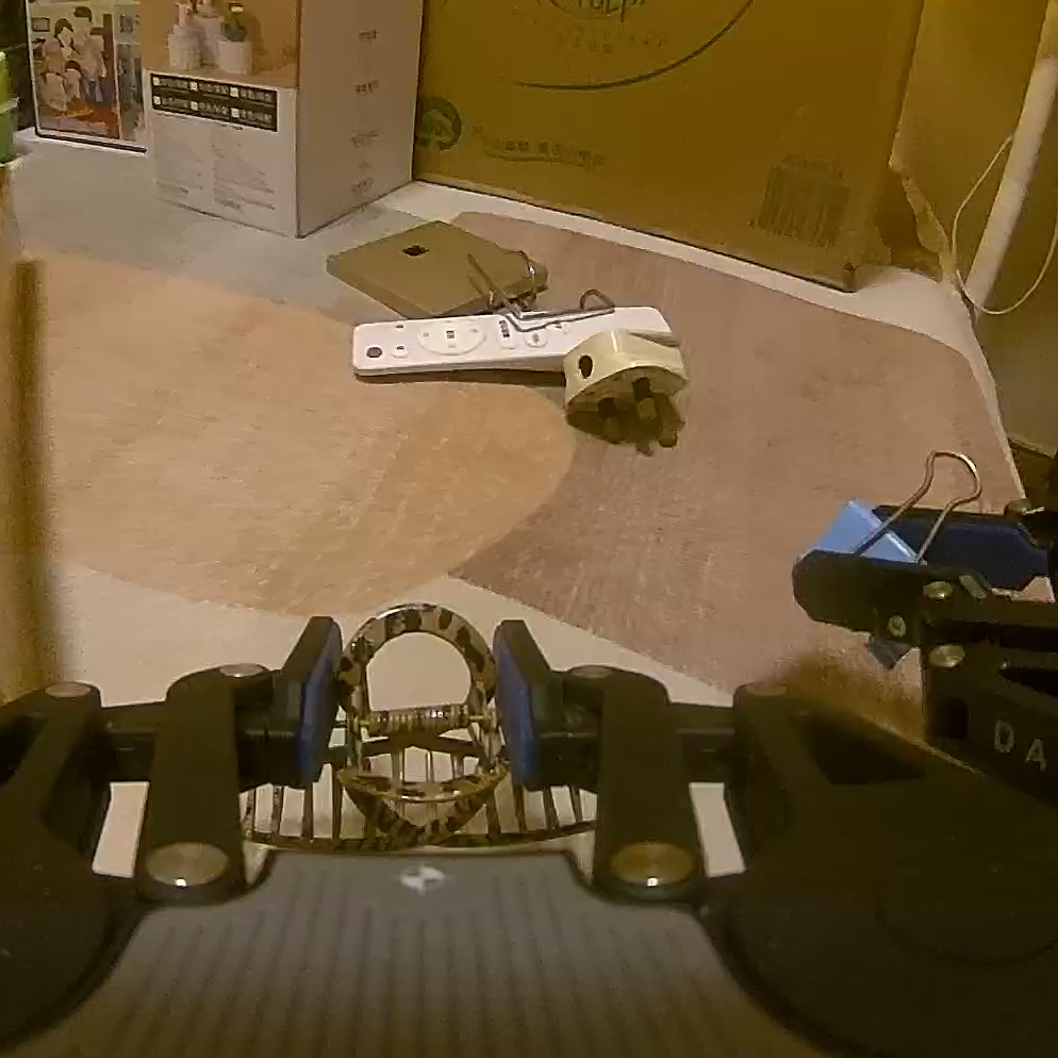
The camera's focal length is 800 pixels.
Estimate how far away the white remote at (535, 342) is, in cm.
35.0
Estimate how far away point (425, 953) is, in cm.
5.1
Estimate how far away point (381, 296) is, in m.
0.404
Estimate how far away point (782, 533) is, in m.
0.291
